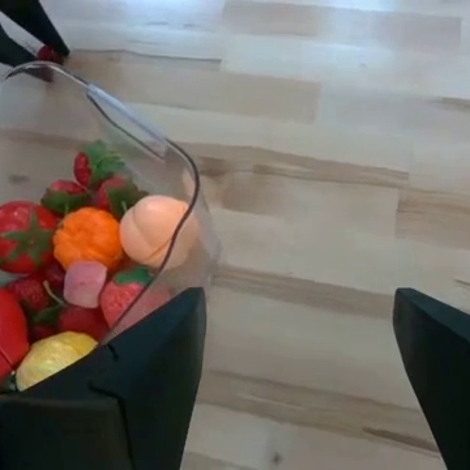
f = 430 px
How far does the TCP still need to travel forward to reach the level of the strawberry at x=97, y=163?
23.5 centimeters
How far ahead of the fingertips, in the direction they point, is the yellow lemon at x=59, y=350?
12.8 centimeters
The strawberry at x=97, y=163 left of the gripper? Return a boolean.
True
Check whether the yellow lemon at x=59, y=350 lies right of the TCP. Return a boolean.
False
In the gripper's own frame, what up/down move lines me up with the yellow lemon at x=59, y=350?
10.6 centimeters down
